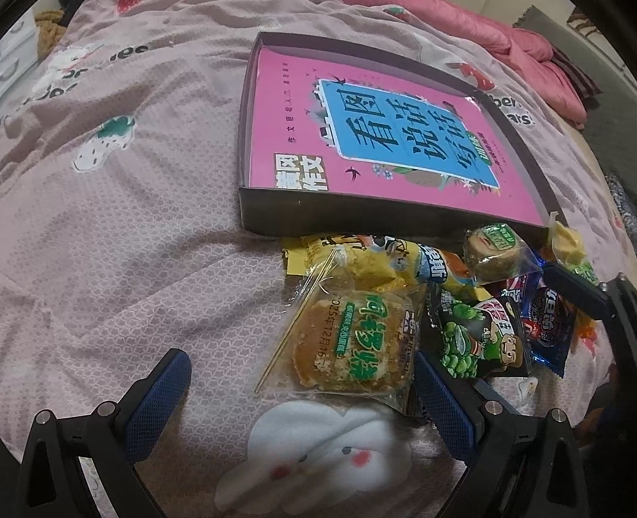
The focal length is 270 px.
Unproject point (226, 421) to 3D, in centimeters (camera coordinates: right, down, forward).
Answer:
(-3.8, 6.8, 9.3)

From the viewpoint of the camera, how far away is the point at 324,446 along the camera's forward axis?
0.098 m

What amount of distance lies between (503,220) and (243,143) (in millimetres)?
164

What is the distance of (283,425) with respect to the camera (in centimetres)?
9.6

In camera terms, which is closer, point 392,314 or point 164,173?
point 392,314

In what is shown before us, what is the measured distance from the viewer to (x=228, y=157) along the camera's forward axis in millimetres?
151

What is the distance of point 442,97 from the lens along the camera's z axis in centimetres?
25.9

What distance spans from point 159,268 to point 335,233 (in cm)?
8.9

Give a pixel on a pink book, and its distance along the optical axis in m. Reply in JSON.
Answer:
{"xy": [395, 131], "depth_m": 0.197}

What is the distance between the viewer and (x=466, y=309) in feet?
0.372

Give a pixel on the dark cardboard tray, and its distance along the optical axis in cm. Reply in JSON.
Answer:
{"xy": [352, 219], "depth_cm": 13.1}

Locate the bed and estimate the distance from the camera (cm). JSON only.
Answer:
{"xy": [93, 247], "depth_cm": 10.3}

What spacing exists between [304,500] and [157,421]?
79 mm

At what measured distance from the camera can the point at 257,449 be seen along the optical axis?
9.0 centimetres

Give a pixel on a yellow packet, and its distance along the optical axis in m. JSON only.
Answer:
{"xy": [360, 256], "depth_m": 0.119}

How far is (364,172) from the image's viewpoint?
0.166 metres

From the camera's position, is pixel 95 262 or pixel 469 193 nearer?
pixel 95 262

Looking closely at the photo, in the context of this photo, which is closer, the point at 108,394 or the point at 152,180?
the point at 108,394

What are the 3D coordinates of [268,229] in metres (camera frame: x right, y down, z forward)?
(-0.025, -0.015, 0.132)

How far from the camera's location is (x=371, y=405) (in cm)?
11.0

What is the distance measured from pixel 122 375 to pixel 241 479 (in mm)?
71
